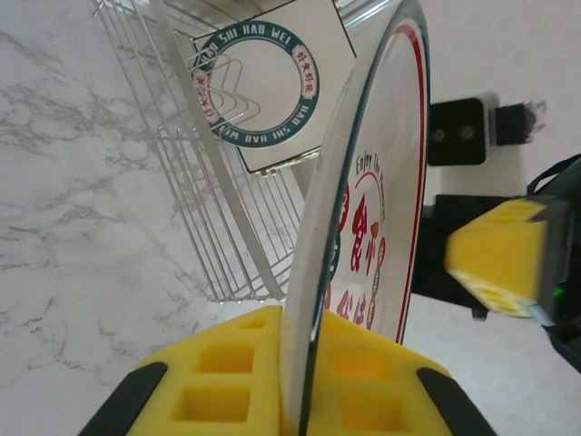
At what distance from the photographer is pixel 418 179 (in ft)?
0.617

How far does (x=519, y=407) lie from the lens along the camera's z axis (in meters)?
0.715

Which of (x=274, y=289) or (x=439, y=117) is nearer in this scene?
(x=439, y=117)

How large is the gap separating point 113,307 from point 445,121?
11.80 inches

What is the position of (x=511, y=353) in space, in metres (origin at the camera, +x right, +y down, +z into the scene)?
(0.444, 0.274, 0.703)

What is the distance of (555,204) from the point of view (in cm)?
16.2

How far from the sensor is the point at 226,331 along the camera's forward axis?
0.077m

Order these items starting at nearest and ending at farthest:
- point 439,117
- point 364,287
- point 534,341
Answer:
point 364,287 < point 439,117 < point 534,341

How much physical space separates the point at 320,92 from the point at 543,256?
43.1 centimetres

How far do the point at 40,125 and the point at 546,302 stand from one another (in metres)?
0.379

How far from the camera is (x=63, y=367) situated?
25.9cm

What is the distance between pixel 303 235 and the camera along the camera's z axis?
62 mm

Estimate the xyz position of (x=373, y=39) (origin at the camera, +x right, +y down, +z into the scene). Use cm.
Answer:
(1.9, -3.9, 7.8)

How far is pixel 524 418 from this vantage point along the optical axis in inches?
28.19

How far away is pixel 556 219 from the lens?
0.491 ft

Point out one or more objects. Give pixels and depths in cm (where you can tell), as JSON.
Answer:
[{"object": "green ring", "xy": [263, 86]}, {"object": "plate", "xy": [368, 183], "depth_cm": 14.5}]

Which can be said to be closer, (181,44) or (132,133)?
(132,133)

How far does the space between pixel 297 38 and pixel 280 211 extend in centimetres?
28.2
